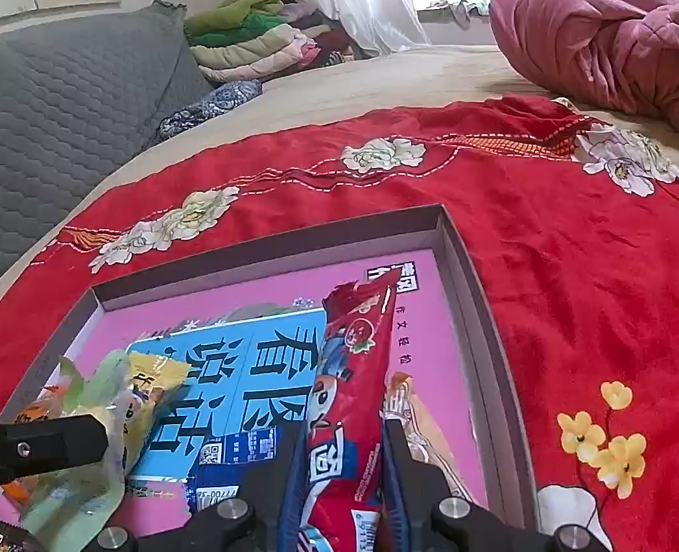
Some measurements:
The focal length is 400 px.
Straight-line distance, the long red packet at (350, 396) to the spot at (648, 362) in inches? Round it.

6

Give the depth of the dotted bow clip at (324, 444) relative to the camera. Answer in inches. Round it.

not found

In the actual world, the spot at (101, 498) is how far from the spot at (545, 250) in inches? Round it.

11

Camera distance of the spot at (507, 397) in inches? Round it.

5

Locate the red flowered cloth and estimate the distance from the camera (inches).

(642, 298), 7 inches

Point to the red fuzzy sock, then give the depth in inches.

no red fuzzy sock in view

